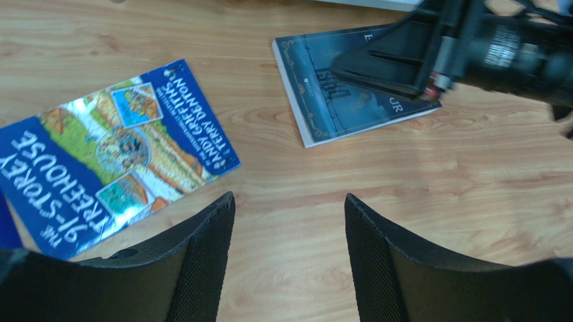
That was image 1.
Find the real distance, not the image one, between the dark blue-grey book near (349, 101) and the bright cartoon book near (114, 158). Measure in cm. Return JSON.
{"answer_cm": 27.8}
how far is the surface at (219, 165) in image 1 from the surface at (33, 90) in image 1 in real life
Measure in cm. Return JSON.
{"answer_cm": 20.1}
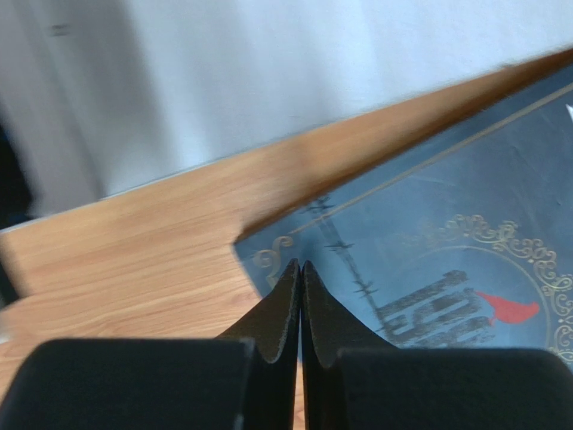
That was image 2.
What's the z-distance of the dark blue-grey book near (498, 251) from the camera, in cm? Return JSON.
{"answer_cm": 14.4}
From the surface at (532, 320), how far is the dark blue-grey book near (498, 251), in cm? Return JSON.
{"answer_cm": 3.1}
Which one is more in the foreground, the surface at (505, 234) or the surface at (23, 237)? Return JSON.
{"answer": "surface at (505, 234)"}
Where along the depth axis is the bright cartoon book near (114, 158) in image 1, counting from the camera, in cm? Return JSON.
{"answer_cm": 28.3}
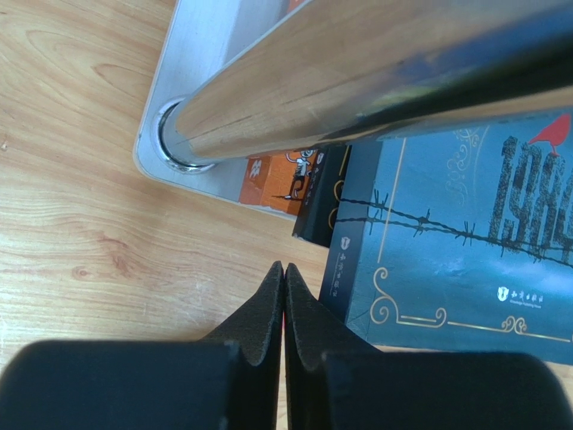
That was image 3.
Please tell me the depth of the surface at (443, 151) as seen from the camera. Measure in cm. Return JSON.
{"answer_cm": 12.6}
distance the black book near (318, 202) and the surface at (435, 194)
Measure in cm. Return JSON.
{"answer_cm": 3.8}
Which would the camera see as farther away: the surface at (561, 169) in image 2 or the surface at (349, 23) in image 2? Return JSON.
{"answer": "surface at (561, 169) in image 2"}
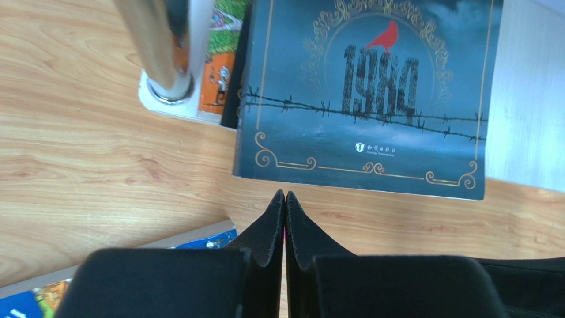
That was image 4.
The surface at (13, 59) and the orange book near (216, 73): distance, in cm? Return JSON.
{"answer_cm": 18.0}
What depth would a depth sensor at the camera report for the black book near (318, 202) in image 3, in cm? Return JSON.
{"answer_cm": 12.9}
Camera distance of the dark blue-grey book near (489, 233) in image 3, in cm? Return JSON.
{"answer_cm": 13.6}
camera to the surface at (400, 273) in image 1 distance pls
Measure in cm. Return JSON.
{"answer_cm": 7.2}
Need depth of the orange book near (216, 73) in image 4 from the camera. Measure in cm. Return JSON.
{"answer_cm": 16.5}
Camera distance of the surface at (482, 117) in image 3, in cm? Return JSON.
{"answer_cm": 4.7}
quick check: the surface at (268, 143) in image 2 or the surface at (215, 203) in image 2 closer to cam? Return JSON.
{"answer": "surface at (268, 143) in image 2"}
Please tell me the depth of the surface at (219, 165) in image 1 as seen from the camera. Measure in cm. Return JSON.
{"answer_cm": 31.5}
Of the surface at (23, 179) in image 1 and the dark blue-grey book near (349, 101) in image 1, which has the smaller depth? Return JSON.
{"answer": "surface at (23, 179) in image 1"}
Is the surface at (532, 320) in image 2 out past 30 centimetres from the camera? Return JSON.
{"answer": false}
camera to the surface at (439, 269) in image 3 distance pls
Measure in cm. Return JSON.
{"answer_cm": 12.8}
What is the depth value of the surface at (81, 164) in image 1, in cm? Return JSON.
{"answer_cm": 27.4}
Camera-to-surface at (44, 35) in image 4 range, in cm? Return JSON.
{"answer_cm": 22.5}
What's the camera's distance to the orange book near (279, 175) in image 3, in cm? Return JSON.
{"answer_cm": 13.5}
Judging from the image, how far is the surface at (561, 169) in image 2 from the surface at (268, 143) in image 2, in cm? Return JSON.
{"answer_cm": 11.0}
